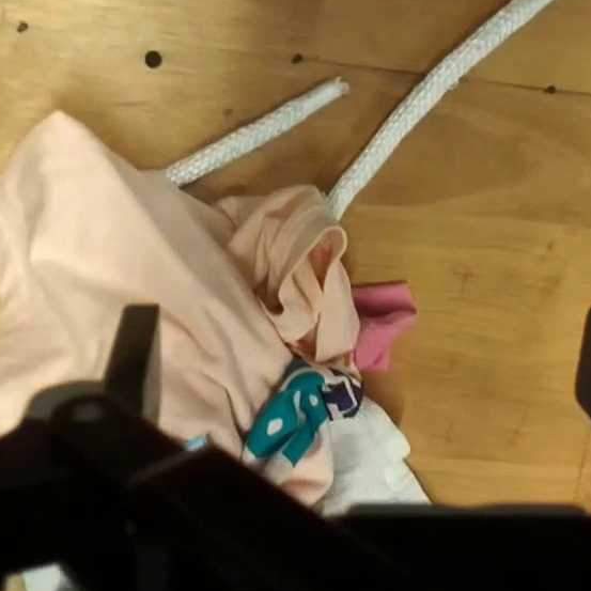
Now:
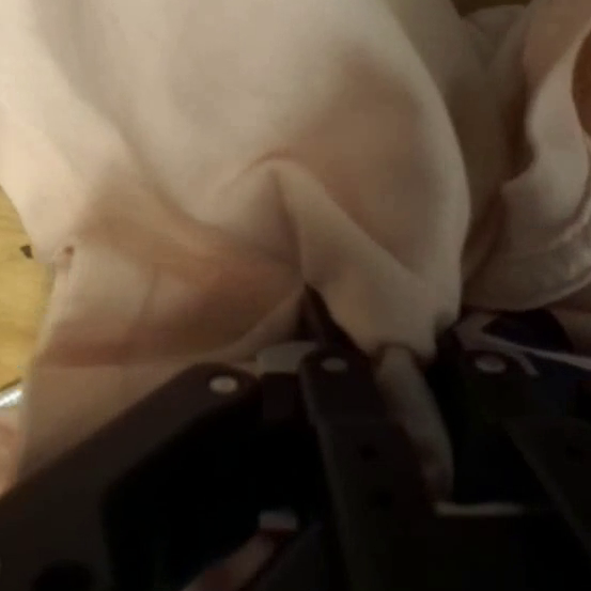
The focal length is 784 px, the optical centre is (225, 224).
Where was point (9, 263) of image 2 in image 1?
out of view
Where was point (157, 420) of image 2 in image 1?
on the gripper
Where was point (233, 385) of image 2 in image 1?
on the gripper
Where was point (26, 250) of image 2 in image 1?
out of view
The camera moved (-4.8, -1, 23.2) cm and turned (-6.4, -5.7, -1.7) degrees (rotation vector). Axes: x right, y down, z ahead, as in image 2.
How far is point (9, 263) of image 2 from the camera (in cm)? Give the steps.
In image 1: out of view, so can't triangulate
Depth ~ 23.1 cm
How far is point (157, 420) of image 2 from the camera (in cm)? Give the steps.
In image 1: it moves with the camera, so can't triangulate
Depth ~ 11.1 cm
